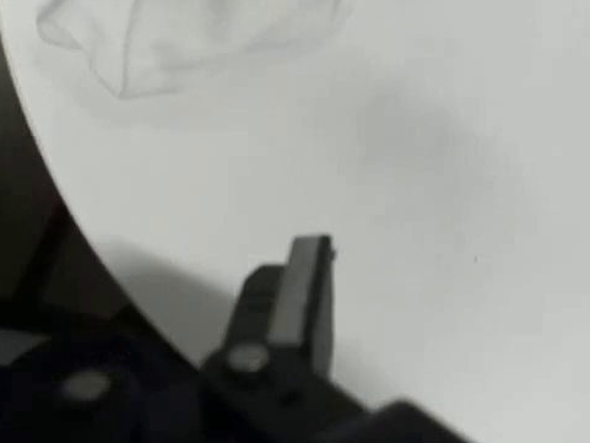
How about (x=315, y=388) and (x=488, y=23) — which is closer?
(x=315, y=388)

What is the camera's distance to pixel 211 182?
23.65 inches

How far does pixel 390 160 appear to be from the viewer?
0.628m

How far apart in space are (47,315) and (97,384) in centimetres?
82.7

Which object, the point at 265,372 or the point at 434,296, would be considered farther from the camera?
the point at 434,296

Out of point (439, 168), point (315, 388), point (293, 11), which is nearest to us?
point (315, 388)

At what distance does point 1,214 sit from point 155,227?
83.5cm

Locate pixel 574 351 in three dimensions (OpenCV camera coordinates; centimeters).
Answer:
(22.6, 10.6, 71.5)

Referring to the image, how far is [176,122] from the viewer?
0.583m

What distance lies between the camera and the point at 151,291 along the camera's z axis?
24.09 inches

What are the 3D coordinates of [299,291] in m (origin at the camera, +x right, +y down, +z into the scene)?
(0.001, 0.010, 0.137)

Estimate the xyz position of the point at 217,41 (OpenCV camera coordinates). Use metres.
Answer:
(-0.044, -0.103, 0.518)

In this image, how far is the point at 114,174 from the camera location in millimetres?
583

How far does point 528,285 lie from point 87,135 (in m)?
0.344

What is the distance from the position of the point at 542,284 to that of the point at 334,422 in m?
0.616

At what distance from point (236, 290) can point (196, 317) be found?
31 millimetres

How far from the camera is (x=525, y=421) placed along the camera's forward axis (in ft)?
2.375

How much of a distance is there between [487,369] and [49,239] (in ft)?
2.685

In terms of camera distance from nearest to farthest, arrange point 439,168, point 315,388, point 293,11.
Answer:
1. point 315,388
2. point 293,11
3. point 439,168

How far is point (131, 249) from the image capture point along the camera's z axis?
1.970ft

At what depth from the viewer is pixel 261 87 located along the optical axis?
0.591 metres

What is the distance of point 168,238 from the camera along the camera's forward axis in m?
0.605

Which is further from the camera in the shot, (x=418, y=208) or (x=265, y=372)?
(x=418, y=208)
